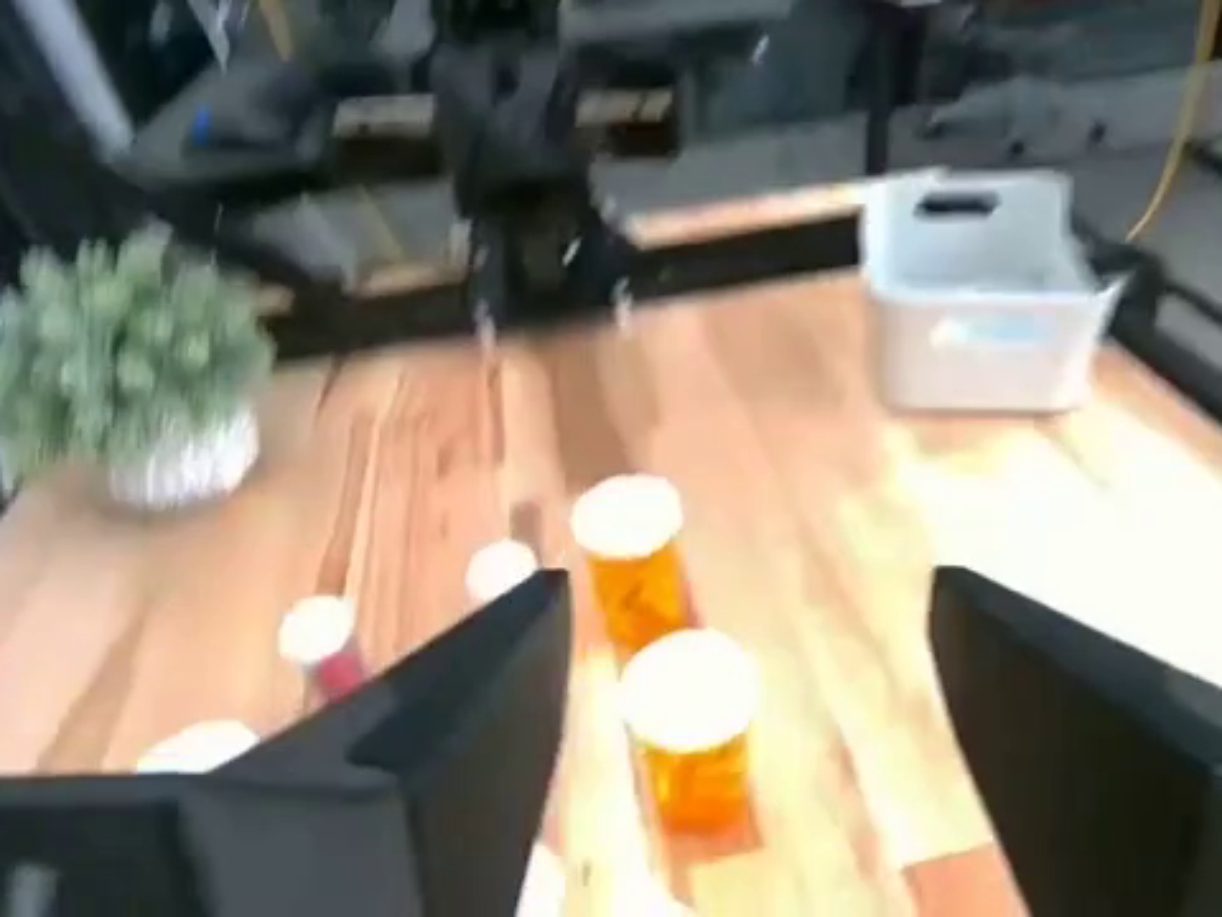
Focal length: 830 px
Is there more horizontal room between the white cap at x=319, y=625 and the left edge of the photo than between it and the right edge?
No.
If the wrist turned the camera toward the white bin at x=991, y=304, would it be turning right or left?
Right.
If you stood opposite the camera facing the lens, which side is the white cap at x=319, y=625 on, left or right?
Right.
